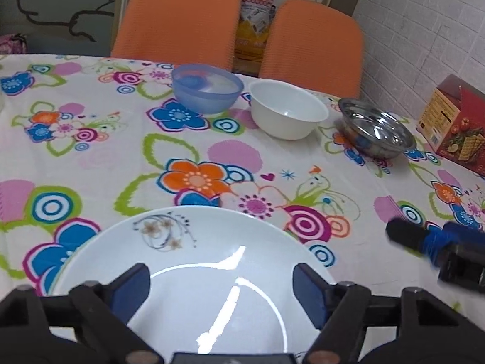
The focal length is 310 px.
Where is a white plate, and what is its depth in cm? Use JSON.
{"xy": [221, 266], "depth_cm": 22.3}
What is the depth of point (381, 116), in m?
0.47
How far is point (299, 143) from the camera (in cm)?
40.3
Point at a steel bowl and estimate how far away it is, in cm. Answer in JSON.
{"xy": [378, 124], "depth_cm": 47.1}
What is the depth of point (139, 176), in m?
0.29
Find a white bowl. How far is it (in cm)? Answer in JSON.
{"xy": [274, 113], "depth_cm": 35.9}
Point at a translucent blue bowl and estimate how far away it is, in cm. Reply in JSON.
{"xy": [198, 79], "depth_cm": 43.3}
